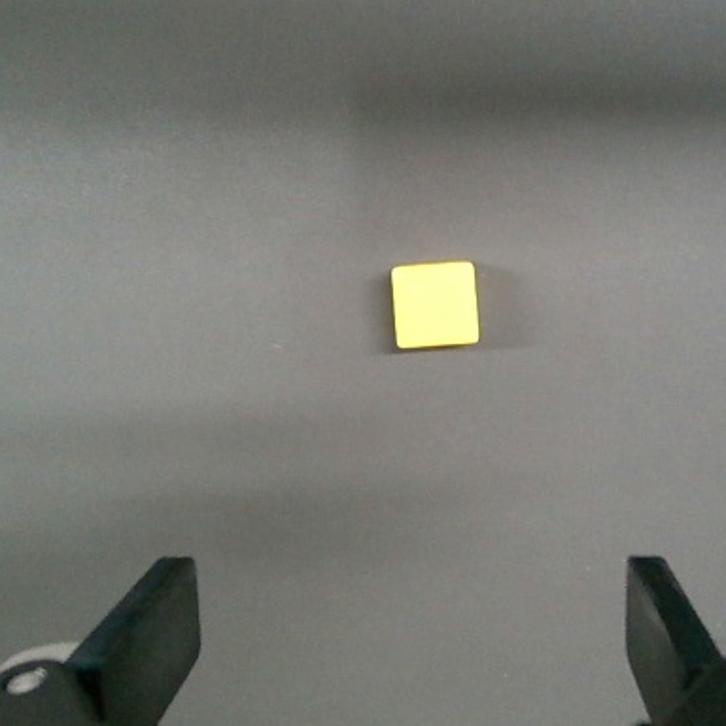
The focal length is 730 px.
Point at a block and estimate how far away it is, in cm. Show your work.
Location: (433, 293)
Opposite edges: (393, 308), (478, 301)
Span in pixels = √((478 − 393)² + (308 − 301)²) = 85 px
Real span ≈ 5.2 cm
Depth = focal length × real span / span in pixels = 730 × 5.2 / 85 = 44.7 cm
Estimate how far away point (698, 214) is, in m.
0.492
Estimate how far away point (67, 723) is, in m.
0.095
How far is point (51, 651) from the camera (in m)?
0.525
